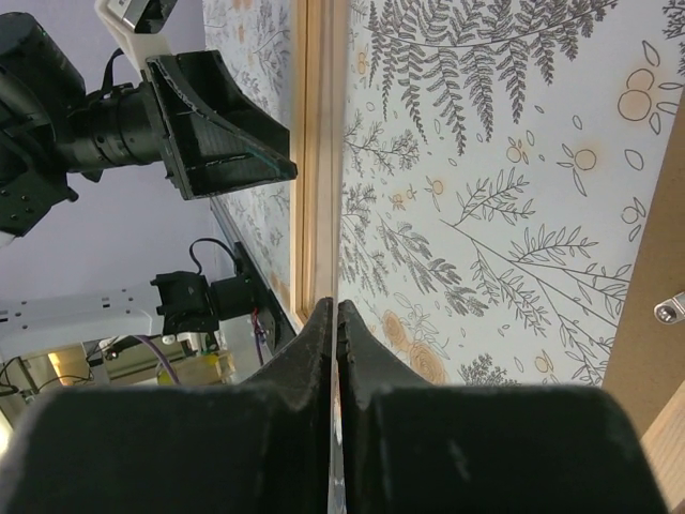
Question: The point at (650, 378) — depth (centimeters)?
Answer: 15.3 centimetres

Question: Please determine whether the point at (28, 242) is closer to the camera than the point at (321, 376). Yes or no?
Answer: no

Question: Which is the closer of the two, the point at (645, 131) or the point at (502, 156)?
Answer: the point at (645, 131)

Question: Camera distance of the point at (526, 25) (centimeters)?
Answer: 17.0 centimetres

